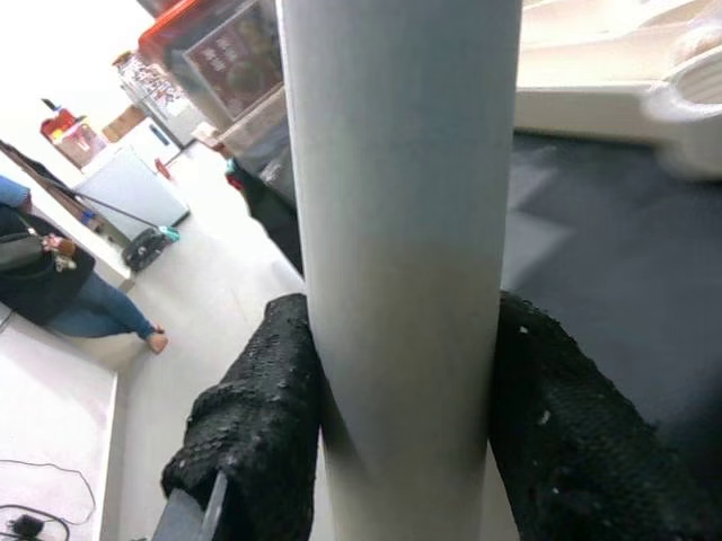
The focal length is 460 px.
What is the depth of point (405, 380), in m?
0.068
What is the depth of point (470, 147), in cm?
5.8
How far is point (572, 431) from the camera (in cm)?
5.6
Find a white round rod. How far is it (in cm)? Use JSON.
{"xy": [399, 85], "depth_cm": 5.5}
